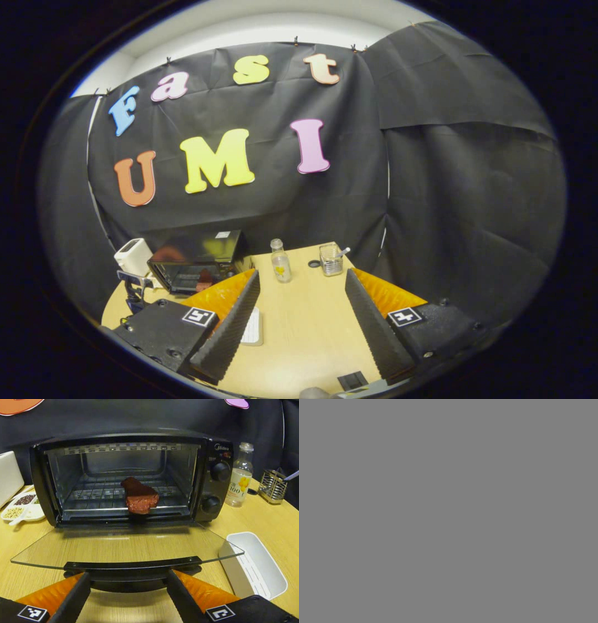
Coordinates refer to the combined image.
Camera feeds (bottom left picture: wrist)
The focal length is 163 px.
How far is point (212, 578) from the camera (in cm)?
20.4
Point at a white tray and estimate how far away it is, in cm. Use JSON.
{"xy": [254, 565], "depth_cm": 19.9}
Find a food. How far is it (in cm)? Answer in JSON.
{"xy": [140, 496], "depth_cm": 29.9}
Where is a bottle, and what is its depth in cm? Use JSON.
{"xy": [239, 481], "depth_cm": 33.6}
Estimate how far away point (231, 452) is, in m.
0.221
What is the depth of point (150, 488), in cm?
32.6
